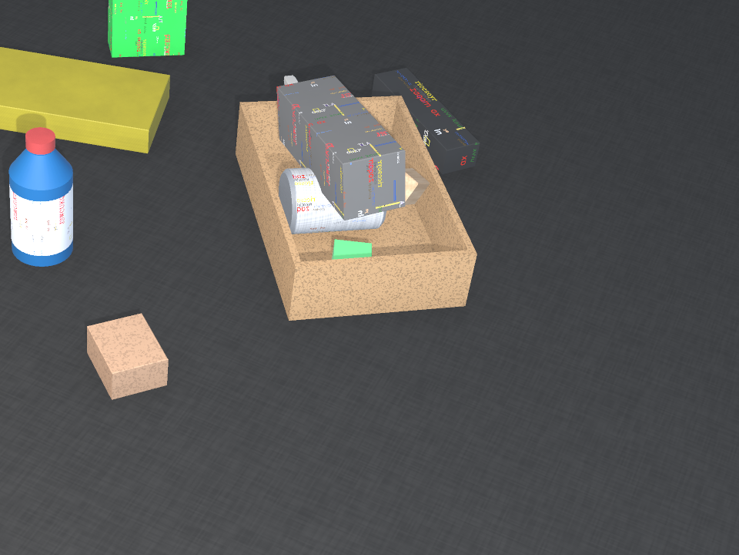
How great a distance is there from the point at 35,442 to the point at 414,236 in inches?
20.53

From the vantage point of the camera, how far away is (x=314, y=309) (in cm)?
157.2

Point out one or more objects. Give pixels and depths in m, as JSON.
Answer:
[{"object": "box", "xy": [342, 147], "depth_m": 1.579}]

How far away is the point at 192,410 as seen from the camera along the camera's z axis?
1.46 metres

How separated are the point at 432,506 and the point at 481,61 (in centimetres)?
81.1

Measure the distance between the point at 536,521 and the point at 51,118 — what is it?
29.98 inches

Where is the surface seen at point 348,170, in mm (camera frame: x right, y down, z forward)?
(-22, -112, 1556)

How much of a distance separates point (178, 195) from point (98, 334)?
293mm

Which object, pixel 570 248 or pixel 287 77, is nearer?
pixel 570 248

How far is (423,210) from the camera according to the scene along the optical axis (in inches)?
67.68

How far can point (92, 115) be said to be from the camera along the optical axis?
5.744ft

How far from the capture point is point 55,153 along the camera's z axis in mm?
1529

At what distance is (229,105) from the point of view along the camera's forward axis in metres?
1.86

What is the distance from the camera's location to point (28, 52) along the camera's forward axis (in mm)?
1835

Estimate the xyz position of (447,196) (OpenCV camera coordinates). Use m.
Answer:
(0.087, -0.091, 1.652)

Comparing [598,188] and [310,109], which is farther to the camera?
[598,188]

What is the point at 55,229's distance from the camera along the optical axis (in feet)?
5.12

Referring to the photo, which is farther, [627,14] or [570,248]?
[627,14]
